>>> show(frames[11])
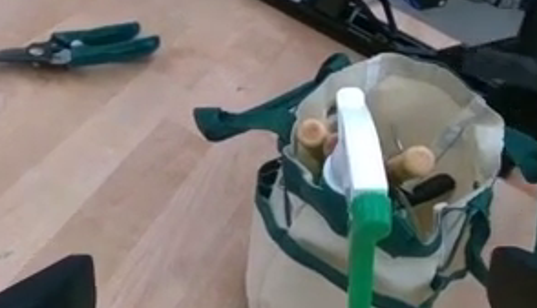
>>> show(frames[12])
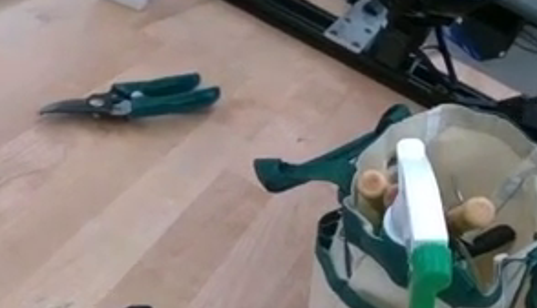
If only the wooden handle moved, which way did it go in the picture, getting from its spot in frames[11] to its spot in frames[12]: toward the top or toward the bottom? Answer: toward the bottom
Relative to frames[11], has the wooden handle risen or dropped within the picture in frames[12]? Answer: dropped
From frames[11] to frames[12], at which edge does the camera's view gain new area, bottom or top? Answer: top
